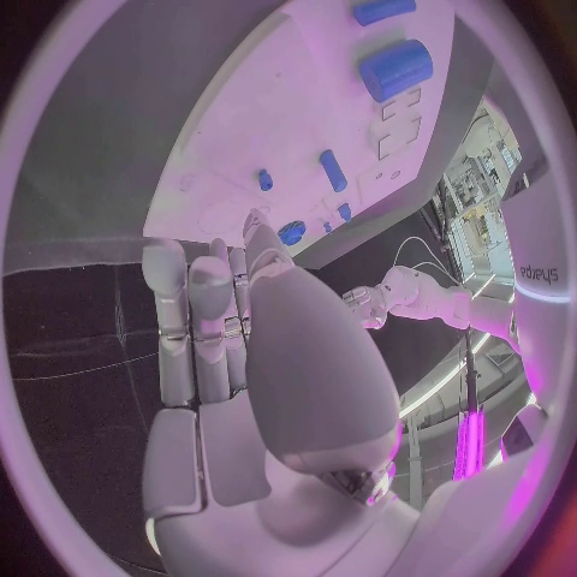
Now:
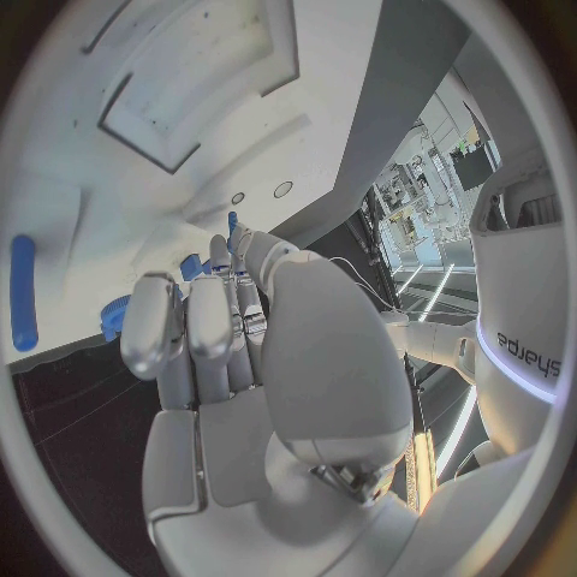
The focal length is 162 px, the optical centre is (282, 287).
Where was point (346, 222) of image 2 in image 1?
[421, 210]
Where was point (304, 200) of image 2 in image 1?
[400, 184]
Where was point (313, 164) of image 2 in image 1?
[409, 163]
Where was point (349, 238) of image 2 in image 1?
[423, 224]
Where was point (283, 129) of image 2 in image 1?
[403, 149]
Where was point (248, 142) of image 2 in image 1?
[392, 153]
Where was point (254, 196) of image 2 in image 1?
[383, 176]
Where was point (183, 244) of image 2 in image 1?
[347, 194]
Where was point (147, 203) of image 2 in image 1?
[353, 167]
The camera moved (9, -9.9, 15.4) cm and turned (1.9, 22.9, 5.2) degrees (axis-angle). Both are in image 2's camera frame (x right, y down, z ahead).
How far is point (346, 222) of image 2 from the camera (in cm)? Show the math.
Same point in image 1: (421, 210)
Lens distortion: too large to triangulate
Depth ≈ 67.9 cm
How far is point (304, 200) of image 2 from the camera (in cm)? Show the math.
Same point in image 1: (400, 184)
Lens distortion: too large to triangulate
Depth ≈ 22.3 cm
